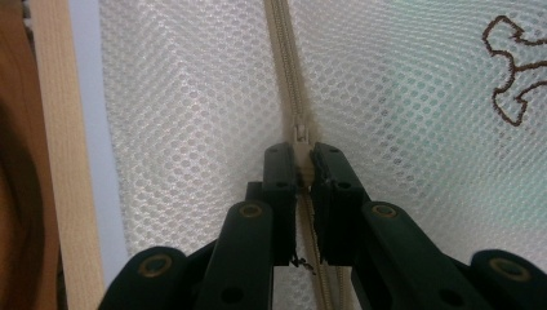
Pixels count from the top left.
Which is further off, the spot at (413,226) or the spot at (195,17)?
the spot at (195,17)
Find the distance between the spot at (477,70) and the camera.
approximately 11.9 centimetres
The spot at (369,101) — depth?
approximately 12.7 centimetres
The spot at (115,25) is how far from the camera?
approximately 12.8 centimetres
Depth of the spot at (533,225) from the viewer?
approximately 13.0 centimetres
